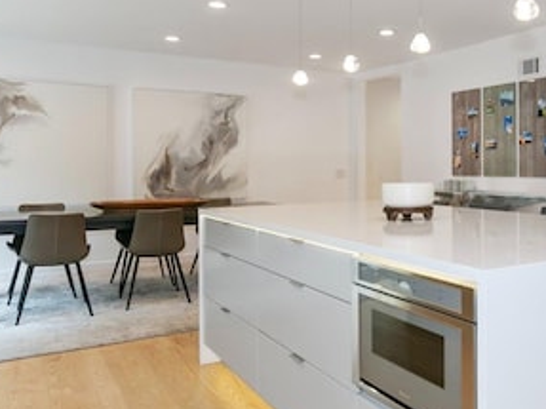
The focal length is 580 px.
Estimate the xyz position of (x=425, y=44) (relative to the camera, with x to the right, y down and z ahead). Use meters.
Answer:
(0.80, -0.84, 2.89)

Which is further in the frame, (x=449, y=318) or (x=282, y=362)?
(x=282, y=362)

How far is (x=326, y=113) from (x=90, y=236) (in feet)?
10.7

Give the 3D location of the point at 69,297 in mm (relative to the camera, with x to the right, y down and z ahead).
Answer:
(-1681, 778, 5548)

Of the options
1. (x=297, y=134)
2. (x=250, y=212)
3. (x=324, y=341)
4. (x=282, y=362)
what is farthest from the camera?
(x=297, y=134)

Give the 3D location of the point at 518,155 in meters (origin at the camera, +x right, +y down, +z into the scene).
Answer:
(2.33, -0.46, 5.13)

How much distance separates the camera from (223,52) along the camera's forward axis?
6650 millimetres

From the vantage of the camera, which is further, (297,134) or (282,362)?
(297,134)

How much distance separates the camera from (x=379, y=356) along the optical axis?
1.79 m

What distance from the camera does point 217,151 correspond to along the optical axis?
7216 millimetres

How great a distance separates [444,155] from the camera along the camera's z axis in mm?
6167

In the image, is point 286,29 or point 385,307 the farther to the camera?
point 286,29

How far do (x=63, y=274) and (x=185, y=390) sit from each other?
3.64 m

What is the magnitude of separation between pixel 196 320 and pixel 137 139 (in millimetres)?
2910

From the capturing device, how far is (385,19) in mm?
4766

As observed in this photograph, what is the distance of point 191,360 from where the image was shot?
12.2 feet

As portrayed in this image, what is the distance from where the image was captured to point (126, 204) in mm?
5738

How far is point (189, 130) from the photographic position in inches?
278

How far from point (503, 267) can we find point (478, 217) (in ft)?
4.34

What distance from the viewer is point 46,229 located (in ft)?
15.8

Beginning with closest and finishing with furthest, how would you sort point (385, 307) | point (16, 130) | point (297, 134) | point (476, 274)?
point (476, 274)
point (385, 307)
point (16, 130)
point (297, 134)

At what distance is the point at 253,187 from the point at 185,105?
130 centimetres

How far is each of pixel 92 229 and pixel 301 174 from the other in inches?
127
